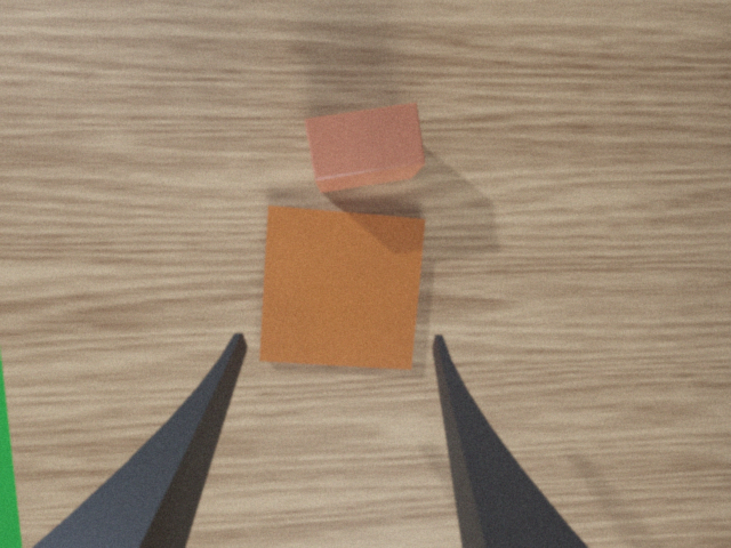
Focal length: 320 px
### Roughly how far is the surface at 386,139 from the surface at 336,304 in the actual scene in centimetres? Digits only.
7.5

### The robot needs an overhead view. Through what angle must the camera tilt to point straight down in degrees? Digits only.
6

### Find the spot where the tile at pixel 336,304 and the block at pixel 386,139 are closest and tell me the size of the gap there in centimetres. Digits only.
0.8

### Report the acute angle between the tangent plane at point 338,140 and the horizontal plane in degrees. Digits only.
0

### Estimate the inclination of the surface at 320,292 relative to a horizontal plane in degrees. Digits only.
0

